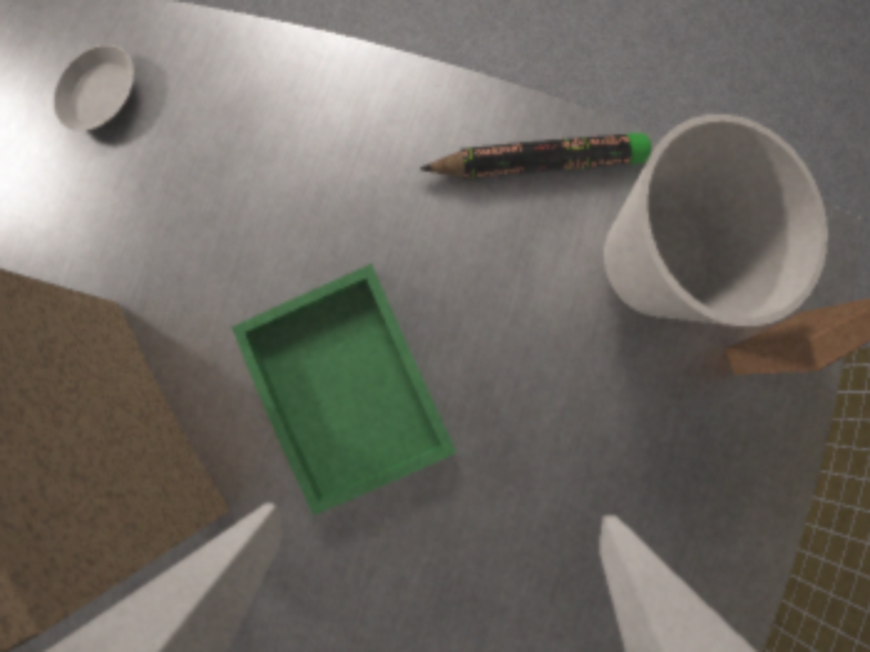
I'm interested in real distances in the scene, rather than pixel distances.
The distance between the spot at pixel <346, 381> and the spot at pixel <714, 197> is 0.19 meters.
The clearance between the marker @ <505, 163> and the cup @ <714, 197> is 0.02 meters.
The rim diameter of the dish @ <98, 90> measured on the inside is 0.05 meters.
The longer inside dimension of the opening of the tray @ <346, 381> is 0.08 meters.
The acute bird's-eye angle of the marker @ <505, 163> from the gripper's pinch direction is 10°.
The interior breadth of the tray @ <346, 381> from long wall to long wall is 0.06 meters.
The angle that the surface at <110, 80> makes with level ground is 1°.
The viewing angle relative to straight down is 5°.
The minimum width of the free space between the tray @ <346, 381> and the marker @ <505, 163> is 0.05 meters.
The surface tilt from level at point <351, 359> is 0°.
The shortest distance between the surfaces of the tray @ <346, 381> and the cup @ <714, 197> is 0.10 meters.
